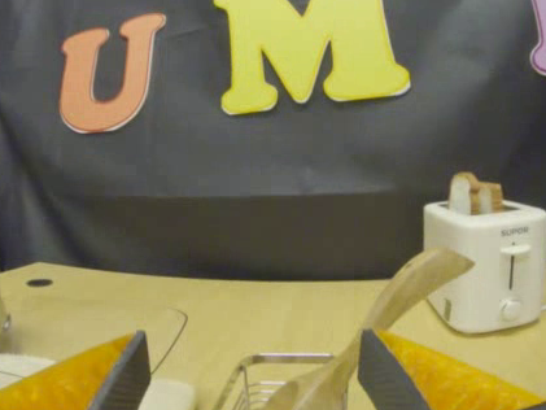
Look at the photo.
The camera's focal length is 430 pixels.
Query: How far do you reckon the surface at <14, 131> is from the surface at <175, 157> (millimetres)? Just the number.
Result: 557
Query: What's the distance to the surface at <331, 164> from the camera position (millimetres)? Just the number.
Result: 694
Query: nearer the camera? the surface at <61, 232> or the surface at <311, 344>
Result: surface at <311, 344>
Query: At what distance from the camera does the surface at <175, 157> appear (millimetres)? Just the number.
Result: 815
